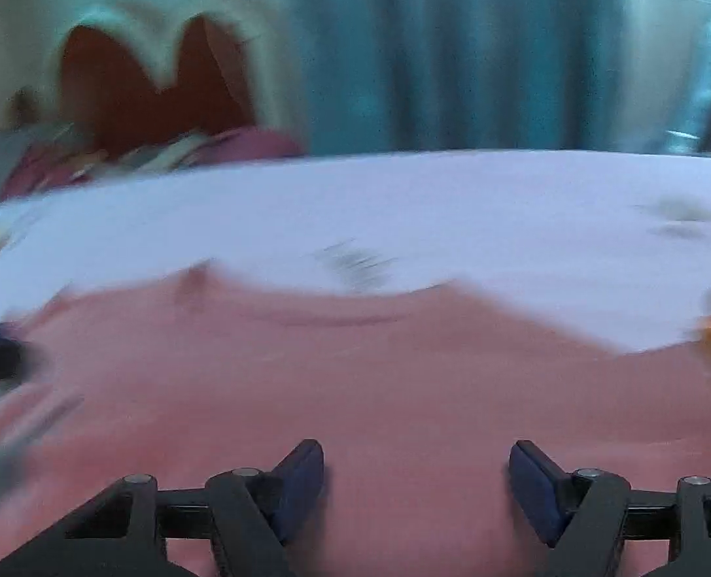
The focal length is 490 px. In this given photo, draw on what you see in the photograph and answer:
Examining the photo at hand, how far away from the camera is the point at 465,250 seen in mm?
262

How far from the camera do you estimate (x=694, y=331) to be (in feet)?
0.61

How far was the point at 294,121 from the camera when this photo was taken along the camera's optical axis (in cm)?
133.7

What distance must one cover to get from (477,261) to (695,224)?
0.476ft

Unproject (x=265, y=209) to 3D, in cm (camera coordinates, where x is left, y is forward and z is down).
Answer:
(6.6, 34.9, -5.8)

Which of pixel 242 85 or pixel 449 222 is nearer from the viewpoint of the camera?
pixel 449 222

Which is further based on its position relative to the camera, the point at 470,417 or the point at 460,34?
the point at 460,34

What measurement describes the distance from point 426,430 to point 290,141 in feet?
4.28

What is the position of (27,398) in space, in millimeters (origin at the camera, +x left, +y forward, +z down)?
(186, 222, 55)

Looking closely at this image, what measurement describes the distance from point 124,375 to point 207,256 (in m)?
0.11

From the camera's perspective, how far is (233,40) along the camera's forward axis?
121.3 cm

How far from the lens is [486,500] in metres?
0.13

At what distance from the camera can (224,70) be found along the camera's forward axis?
50.04 inches

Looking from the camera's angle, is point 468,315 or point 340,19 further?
point 340,19

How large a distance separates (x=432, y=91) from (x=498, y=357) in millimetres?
1043

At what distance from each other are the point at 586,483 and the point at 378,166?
0.32m

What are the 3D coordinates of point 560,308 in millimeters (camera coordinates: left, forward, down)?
(-95, 213, 8)

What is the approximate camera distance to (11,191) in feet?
3.95

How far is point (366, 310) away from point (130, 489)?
0.17m

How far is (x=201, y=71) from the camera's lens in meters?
1.30

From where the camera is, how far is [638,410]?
0.521 feet

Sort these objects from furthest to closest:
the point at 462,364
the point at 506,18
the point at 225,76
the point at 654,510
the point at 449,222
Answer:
the point at 225,76 → the point at 506,18 → the point at 449,222 → the point at 462,364 → the point at 654,510

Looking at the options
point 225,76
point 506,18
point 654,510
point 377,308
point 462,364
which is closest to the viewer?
point 654,510
